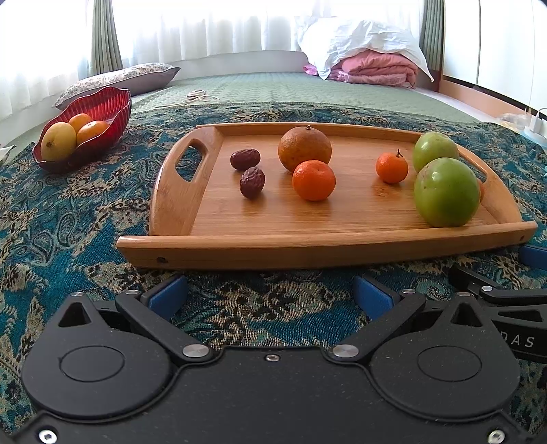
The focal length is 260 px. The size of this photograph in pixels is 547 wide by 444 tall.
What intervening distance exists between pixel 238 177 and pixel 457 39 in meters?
1.733

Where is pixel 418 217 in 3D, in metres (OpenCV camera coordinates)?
(0.129, 0.002, 0.199)

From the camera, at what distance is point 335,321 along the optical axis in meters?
0.129

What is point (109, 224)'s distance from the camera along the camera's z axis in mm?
193

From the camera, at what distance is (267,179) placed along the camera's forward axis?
0.812 ft

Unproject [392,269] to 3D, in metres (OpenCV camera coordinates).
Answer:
(0.083, 0.038, 0.160)

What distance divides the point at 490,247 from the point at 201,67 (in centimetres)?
172.5

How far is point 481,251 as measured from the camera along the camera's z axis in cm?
16.6

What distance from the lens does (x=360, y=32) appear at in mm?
1059

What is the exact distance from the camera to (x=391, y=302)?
0.093m

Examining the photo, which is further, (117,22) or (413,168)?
(117,22)

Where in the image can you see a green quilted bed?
[291, 89]

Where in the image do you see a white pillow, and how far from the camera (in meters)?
[364, 39], 1.064 meters

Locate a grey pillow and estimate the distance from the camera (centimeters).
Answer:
(137, 77), 99.8 centimeters

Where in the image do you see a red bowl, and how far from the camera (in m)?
[103,106], 0.413 m

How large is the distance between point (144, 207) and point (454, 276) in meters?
0.259

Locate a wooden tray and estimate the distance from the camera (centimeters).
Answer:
(308, 251), 14.9 centimeters

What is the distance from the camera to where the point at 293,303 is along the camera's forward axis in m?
0.141

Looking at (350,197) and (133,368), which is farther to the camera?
(350,197)

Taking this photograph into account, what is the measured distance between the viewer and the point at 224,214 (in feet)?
0.662

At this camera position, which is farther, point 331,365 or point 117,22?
point 117,22

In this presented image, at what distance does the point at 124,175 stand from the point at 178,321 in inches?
8.70
